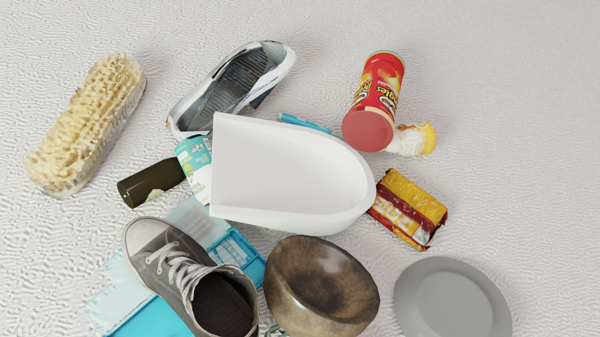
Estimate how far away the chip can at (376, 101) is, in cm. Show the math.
Edge pixels: (381, 50), (363, 151)
Physical span across the line of sight: about 18.5 cm
Span in pixels = sqrt((381 - 363)^2 + (151 - 50)^2) = 103 px
Focal length: about 430 px
Distance from the camera = focal length * physical span / span in pixels = 430 * 18.5 / 103 = 77.2 cm
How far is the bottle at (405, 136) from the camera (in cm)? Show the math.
Edge pixels: (380, 150), (434, 147)
Physical span across the line of sight: about 9.9 cm
Span in pixels = sqrt((434 - 380)^2 + (150 - 147)^2) = 54 px
Distance from the camera = focal length * physical span / span in pixels = 430 * 9.9 / 54 = 78.8 cm
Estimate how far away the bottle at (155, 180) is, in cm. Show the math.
Edge pixels: (121, 197), (181, 165)
Physical span across the line of sight: about 10.8 cm
Span in pixels = sqrt((181 - 121)^2 + (197 - 165)^2) = 68 px
Distance from the camera = focal length * physical span / span in pixels = 430 * 10.8 / 68 = 68.3 cm
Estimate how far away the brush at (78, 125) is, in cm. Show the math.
Edge pixels: (135, 61), (41, 191)
Physical span across the line of sight: about 25.6 cm
Span in pixels = sqrt((135 - 41)^2 + (191 - 61)^2) = 160 px
Distance from the camera = focal length * physical span / span in pixels = 430 * 25.6 / 160 = 68.8 cm
